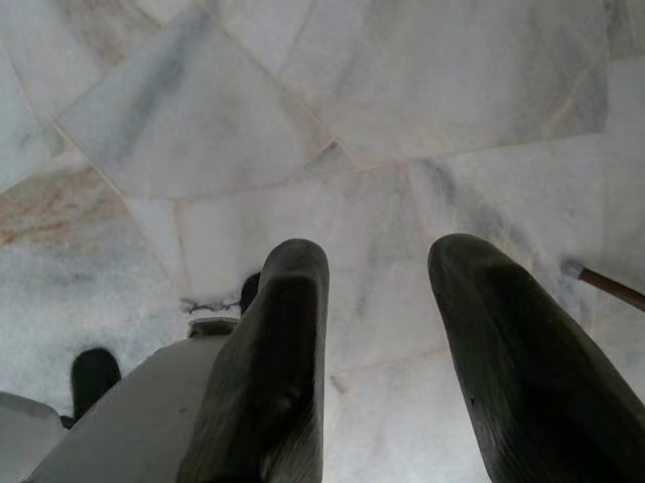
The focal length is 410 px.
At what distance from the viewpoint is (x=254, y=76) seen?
672 mm

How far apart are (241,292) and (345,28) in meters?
0.474

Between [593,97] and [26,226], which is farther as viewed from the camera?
[593,97]

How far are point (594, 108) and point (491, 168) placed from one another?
221mm

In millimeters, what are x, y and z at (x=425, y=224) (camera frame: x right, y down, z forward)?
(170, -25, 672)

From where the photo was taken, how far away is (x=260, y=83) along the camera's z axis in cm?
67.2

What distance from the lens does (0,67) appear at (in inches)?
25.82

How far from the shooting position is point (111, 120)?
656 millimetres

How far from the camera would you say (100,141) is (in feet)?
2.140

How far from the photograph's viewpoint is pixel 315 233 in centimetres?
66.1

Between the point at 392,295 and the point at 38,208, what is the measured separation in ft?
1.899

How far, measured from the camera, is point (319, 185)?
66.6cm

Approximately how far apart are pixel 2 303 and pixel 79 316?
0.118 metres

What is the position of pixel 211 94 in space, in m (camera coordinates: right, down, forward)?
(-0.183, -0.240, 0.666)

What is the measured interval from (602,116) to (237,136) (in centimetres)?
63.1

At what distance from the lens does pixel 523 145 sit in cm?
69.3

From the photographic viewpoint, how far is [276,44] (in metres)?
0.678

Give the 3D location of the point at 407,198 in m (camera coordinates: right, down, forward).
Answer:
(0.141, -0.068, 0.673)

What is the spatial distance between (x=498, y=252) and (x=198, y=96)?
26.41 inches
